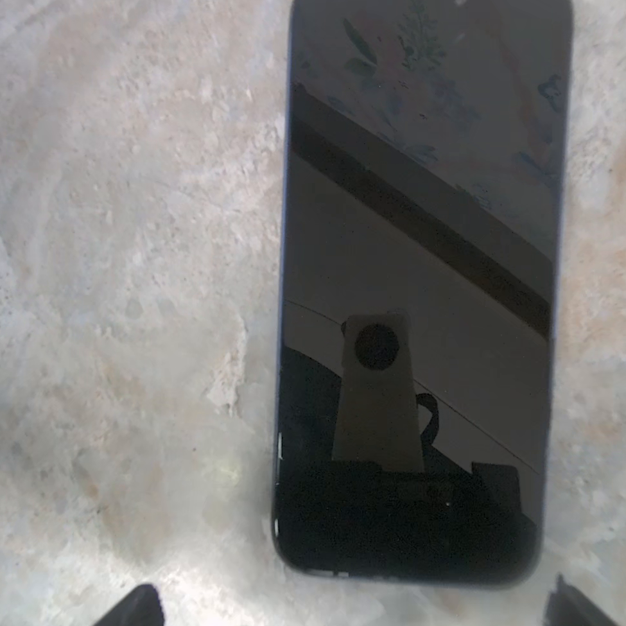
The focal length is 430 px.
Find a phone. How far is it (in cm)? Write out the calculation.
Position in the image: (427, 67)
Endpoints: (281, 269), (555, 283)
Apparent size = √((555 - 281)² + (283 - 269)²) = 274 px
Actual size ≈ 7.0 cm
Depth = focal length × actual size / apparent size = 430 × 7.0 / 274 = 11.0 cm
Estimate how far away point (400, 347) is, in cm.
11.2
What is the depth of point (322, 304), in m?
0.112
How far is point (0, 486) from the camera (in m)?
0.125
